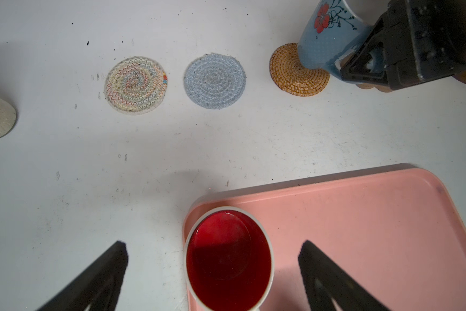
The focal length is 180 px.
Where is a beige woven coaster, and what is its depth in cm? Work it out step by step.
Pixel: (299, 80)
Opposite edges: (273, 52), (317, 93)
Size in pixels = √((317 − 273)² + (93 − 52)²) = 60 px
Physical size ≈ 10.4 cm
Distance from the camera = focal length × physical size / size in pixels = 180 × 10.4 / 60 = 31.2 cm
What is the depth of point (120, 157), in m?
0.276
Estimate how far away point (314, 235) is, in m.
0.248
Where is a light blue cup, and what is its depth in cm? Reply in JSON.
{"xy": [338, 27], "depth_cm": 21.2}
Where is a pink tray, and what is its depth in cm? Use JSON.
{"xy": [383, 223], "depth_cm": 25.5}
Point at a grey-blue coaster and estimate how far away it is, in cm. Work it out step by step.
Pixel: (215, 78)
Opposite edges: (184, 75), (244, 88)
Size in pixels = √((244 − 184)² + (88 − 75)²) = 61 px
Physical size ≈ 10.5 cm
Distance from the camera = focal length × physical size / size in pixels = 180 × 10.5 / 61 = 31.0 cm
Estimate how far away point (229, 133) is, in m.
0.292
